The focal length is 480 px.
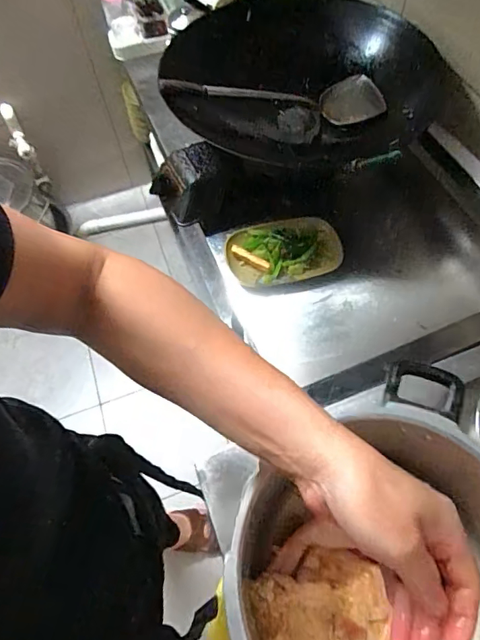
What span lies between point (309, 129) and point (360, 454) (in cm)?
71.8

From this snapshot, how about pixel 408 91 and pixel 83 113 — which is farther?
pixel 83 113

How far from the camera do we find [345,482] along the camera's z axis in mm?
282

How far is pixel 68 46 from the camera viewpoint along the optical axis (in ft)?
4.479

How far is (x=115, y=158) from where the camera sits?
1.725 metres

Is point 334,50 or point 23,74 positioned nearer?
point 334,50

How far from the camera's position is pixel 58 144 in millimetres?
1705

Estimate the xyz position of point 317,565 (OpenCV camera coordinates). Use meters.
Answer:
(0.076, 0.230, 0.474)

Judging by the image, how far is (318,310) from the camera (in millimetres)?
791

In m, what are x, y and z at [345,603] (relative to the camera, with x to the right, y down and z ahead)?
(0.097, 0.252, 0.450)

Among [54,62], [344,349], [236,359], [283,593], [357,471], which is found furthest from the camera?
[54,62]

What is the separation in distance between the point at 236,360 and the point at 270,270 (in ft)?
1.661

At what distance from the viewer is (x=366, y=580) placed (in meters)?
0.458

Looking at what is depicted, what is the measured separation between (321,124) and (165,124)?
0.494 metres

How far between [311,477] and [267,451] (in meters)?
0.032

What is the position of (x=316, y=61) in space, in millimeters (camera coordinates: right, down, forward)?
(164, -552, 953)

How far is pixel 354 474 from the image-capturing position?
0.283 meters

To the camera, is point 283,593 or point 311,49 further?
point 311,49

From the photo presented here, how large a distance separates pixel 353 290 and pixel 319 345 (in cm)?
12.0

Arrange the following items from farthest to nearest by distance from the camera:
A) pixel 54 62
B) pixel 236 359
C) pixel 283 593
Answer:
pixel 54 62 → pixel 283 593 → pixel 236 359

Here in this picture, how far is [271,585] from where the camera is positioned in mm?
432

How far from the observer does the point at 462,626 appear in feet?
0.952

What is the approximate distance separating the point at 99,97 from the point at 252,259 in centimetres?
103.5
